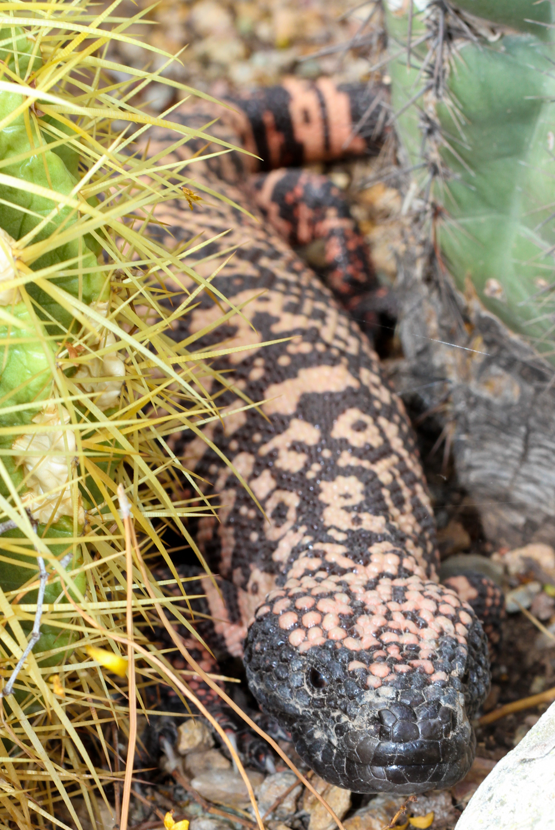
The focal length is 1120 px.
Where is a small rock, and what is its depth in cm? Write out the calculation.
Location: (226, 786)
Edges: (191, 785), (259, 786)
Apparent span = √((259 - 191)² + (786 - 785)²) = 68 px
Physical span ≈ 1.6 cm
Depth = focal length · physical span / apparent span = 1120 · 1.6 / 68 = 26.4 cm
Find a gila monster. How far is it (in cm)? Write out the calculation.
Location: (319, 462)
Edges: (249, 99), (389, 791)
Apparent span = √((389 - 249)² + (791 - 99)²) = 706 px
Physical span ≈ 19.0 cm
Depth = focal length · physical span / apparent span = 1120 · 19.0 / 706 = 30.1 cm
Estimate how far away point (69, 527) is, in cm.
21.5
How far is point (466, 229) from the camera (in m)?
0.296
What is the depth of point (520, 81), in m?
0.253
